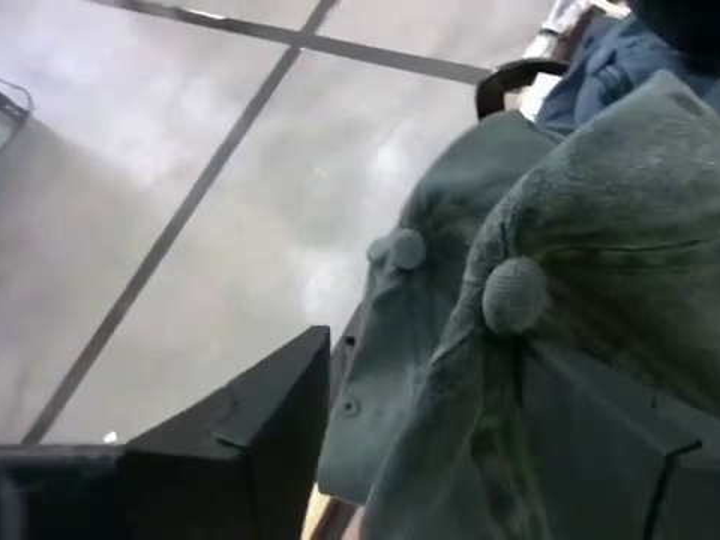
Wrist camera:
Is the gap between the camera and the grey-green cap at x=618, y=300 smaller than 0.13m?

Yep.

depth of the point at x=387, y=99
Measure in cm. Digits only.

177.9

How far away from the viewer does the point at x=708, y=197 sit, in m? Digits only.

0.106

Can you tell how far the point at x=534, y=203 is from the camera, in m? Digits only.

0.107

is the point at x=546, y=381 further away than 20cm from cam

Nope.

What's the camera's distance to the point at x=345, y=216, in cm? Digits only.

159.8

